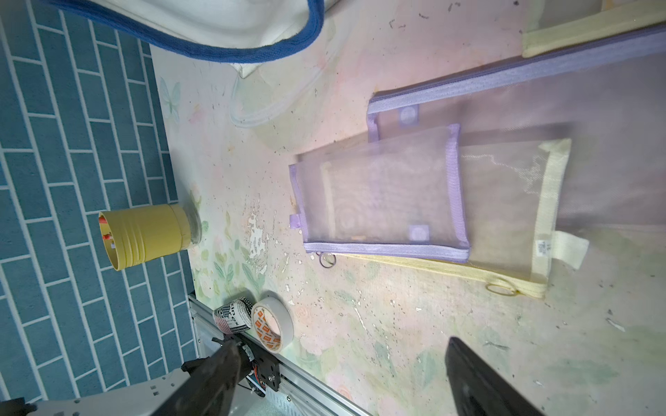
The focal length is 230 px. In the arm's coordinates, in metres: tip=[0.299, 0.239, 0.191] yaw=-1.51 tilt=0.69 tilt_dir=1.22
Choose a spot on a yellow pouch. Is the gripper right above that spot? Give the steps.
Yellow pouch: pixel (505, 208)
Where the gripper would land: (445, 238)
Offset right in the image ≈ 0.044 m
Offset up in the image ≈ 0.034 m
Image right, in the arm's axes = (cos(yaw), sin(yaw)) = (cos(-1.51), sin(-1.51)) = (0.061, -0.998)
Image up, in the arm's axes = (-sin(yaw), cos(yaw)) = (0.998, 0.061)
Move = offset right × image right + offset up × image up = 0.044 × (0.061, -0.998) + 0.034 × (0.998, 0.061) = (0.037, -0.042) m
New position = tip + move = (0.299, 0.239) + (0.037, -0.042) = (0.336, 0.197) m
Distance to move = √(0.037² + (-0.042)²) = 0.056 m
Lined up (within 0.02 m)? 0.056 ≥ 0.02, so no
